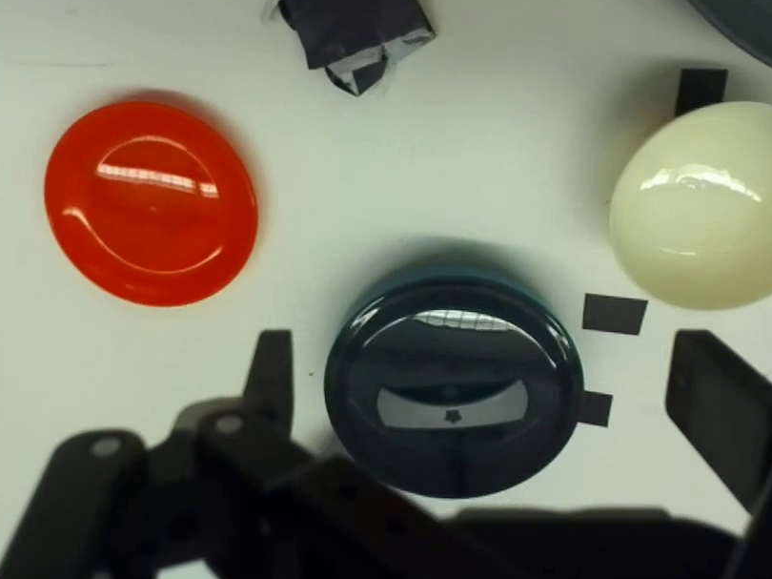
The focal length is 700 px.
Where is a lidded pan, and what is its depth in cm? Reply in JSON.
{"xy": [454, 366], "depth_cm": 30.6}
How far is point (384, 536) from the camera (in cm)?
8.3
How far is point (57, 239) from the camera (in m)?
0.32
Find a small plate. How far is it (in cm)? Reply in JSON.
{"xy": [725, 205], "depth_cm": 29.8}
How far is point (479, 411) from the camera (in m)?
0.31
